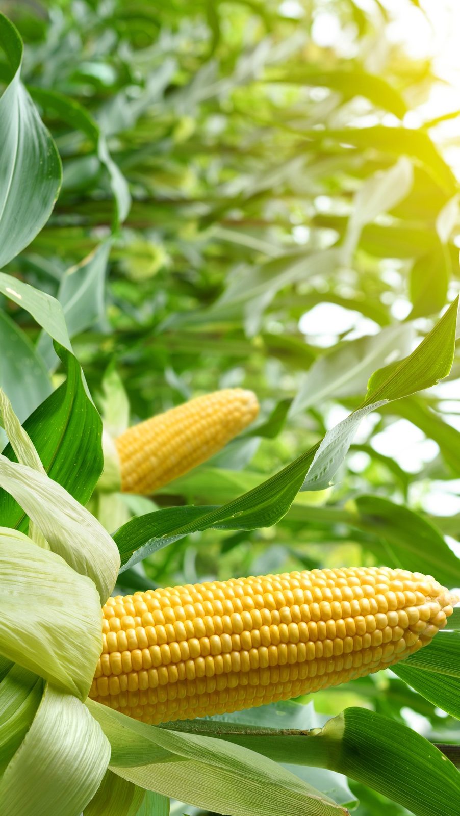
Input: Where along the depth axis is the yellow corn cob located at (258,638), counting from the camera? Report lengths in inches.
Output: Estimated at 16.3 in.
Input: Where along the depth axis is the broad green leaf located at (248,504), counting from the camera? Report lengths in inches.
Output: Estimated at 17.1 in.
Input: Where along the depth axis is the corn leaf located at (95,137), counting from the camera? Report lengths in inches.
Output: Estimated at 27.5 in.
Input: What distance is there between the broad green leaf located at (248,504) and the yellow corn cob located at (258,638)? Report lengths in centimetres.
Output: Looks like 6.5 cm.
